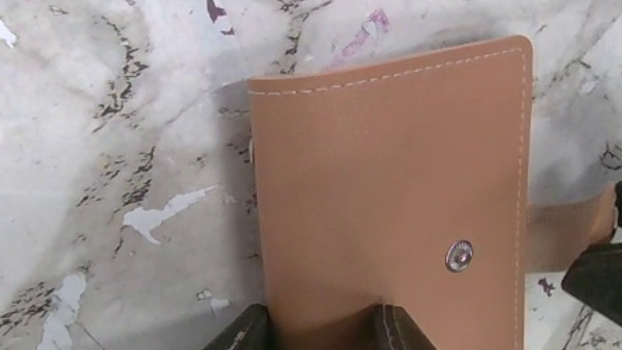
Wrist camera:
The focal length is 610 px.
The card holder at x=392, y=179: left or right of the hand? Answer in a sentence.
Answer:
The lateral correction needed for the card holder at x=392, y=179 is to the right.
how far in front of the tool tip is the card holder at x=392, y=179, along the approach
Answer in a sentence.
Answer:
Ignoring sideways offset, the card holder at x=392, y=179 is ahead of the fingertips along the tool axis by 0.019 m.
